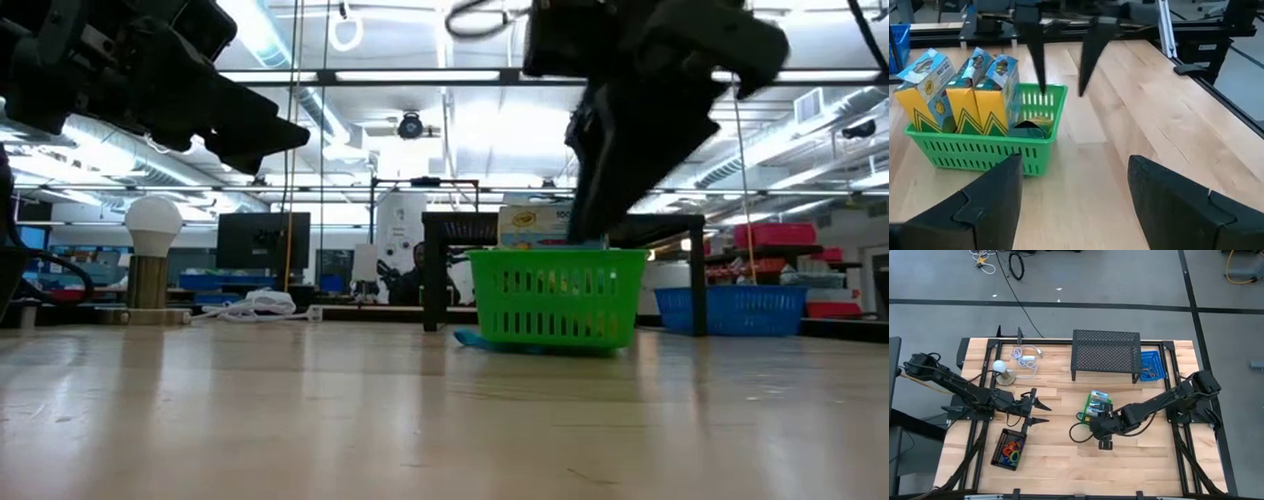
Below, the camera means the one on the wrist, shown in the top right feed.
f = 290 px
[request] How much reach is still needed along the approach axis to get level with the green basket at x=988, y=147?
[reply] 155mm.
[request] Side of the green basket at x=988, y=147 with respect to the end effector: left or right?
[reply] Left.
